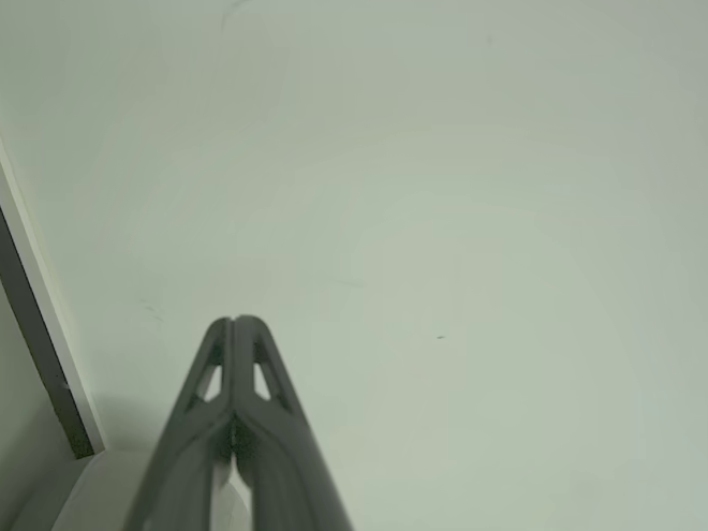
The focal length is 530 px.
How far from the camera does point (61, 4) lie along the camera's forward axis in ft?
1.483

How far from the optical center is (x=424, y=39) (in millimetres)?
460

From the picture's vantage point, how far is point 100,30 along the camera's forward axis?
18.14 inches

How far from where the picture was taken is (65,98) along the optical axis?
479mm
